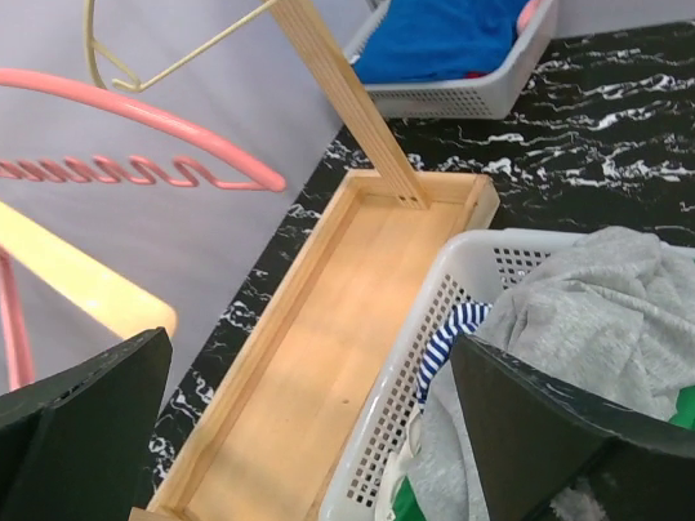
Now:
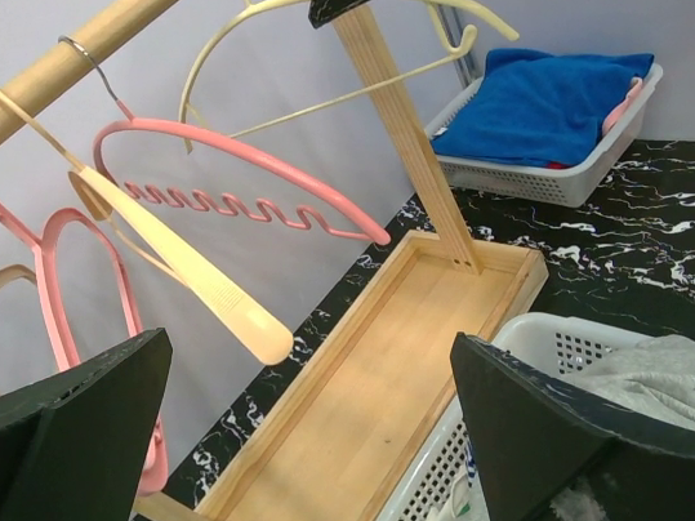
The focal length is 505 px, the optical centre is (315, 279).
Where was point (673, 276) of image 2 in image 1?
[605, 172]
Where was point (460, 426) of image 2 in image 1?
[408, 363]
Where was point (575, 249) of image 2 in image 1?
[506, 161]
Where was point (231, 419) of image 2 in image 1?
[180, 399]
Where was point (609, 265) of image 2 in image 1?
[541, 171]
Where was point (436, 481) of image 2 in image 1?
[391, 425]
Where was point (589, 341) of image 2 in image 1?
[528, 250]
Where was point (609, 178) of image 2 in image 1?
[531, 83]
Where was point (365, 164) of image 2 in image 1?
[279, 107]
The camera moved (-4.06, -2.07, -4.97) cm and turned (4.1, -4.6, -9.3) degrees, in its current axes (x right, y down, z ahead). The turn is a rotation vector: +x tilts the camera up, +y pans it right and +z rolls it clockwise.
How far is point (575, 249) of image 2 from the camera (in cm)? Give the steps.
Match in image 1: (506, 161)
Lens distortion: small
With the camera's turn undone = (506, 161) rotated by (-4.1, 4.6, 9.3) degrees = (565, 231)
Parallax in y = 231 - 249 = -18 px
Pixels from centre = 231 - 279 = -48 px
Depth = (focal length × move down - pixels from centre × move ahead) / parallax = (505 × (-2.07) - (-48) × (-4.97)) / (-18) = (-1045.35 - 238.56) / (-18) = -1283.91 / (-18) = 71.3 cm
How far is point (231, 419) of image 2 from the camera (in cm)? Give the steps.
Match in image 1: (180, 399)
Lens distortion: small
With the camera's turn undone = (180, 399) rotated by (-4.1, 4.6, 9.3) degrees = (200, 415)
Parallax in x = 200 - 231 = -31 px
Pixels from centre = 200 - 315 = -115 px
Depth = (focal length × move right - pixels from centre × move ahead) / parallax = (505 × (-4.06) - (-115) × (-4.97)) / (-31) = (-2050.3 - 571.55) / (-31) = -2621.85 / (-31) = 84.6 cm
